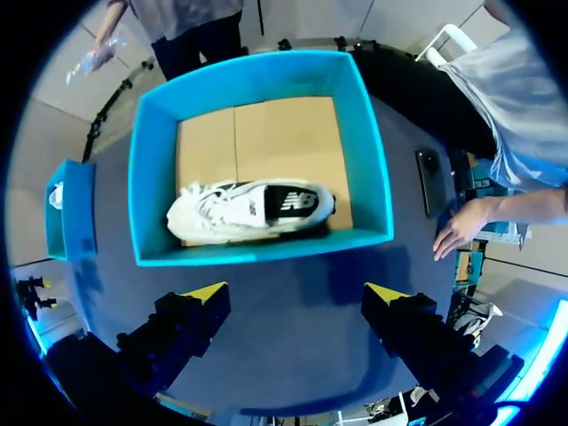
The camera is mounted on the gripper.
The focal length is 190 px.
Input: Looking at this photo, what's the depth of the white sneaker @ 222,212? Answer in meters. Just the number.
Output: 0.248
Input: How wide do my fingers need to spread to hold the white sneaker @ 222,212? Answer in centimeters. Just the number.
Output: 7.9
